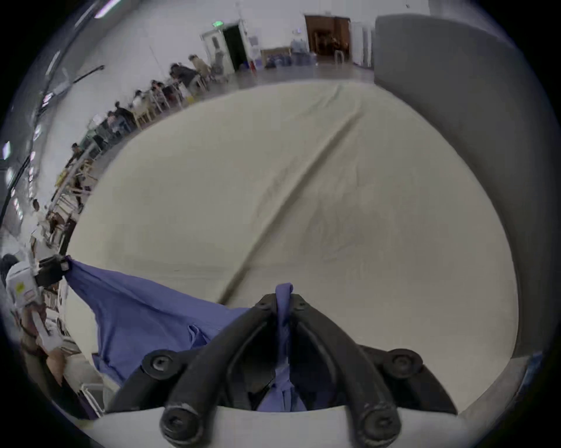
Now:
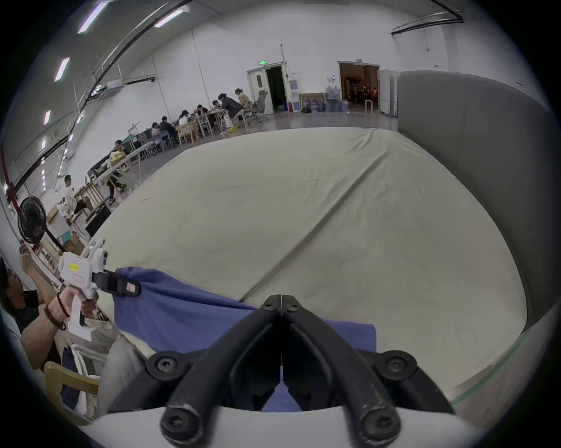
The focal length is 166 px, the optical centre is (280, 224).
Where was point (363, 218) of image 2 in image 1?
[312, 248]
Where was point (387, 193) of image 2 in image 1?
[357, 187]
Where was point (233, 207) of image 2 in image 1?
[148, 235]
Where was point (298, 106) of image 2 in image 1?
[260, 62]
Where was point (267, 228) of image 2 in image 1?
[178, 274]
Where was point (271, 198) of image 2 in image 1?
[185, 217]
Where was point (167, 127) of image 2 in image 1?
[122, 112]
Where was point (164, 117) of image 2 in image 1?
[117, 103]
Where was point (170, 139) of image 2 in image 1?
[127, 123]
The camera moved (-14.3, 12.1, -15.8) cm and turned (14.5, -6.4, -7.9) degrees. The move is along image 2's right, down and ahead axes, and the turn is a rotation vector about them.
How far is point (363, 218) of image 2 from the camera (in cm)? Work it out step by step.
In image 1: (312, 248)
Lens distortion: too large to triangulate
Estimated depth ~ 38.2 cm
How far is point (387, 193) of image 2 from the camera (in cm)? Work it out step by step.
In image 1: (357, 187)
Lens distortion: too large to triangulate
Estimated depth ~ 44.0 cm
